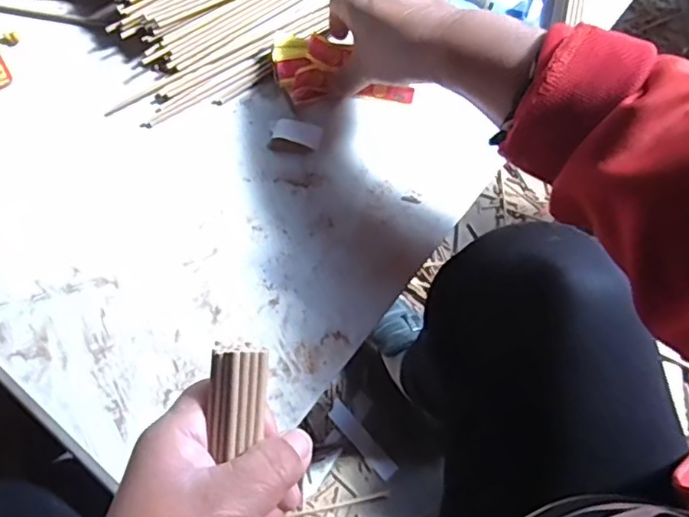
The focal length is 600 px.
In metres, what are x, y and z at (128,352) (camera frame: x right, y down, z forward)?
(-0.138, 0.060, 0.373)

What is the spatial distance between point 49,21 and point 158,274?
0.231m

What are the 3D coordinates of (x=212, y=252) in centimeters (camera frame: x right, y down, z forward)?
(-9.2, -0.4, 40.2)

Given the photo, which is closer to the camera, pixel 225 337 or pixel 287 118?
pixel 225 337

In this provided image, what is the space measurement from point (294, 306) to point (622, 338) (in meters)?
0.204

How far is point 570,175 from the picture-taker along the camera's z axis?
1.049ft

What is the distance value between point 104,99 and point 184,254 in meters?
0.141

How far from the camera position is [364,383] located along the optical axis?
32.23 inches

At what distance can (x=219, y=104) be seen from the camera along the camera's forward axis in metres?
0.439

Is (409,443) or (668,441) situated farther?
(409,443)

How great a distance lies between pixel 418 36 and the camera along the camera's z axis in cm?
35.7

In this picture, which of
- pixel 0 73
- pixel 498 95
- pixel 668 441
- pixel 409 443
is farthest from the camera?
pixel 409 443

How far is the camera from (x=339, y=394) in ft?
2.648

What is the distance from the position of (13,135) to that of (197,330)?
7.96 inches

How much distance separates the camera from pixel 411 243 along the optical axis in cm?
42.4

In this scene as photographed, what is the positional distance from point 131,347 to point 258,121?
0.615ft

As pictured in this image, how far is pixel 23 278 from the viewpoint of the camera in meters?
0.377

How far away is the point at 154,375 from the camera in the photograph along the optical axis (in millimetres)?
371

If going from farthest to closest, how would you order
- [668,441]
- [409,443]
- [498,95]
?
1. [409,443]
2. [668,441]
3. [498,95]

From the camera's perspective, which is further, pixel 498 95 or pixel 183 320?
pixel 183 320

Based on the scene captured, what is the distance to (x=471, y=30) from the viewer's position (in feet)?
1.118

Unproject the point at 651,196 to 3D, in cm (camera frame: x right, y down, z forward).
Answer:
(14.2, -3.0, 29.4)

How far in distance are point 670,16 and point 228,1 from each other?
96.2 centimetres
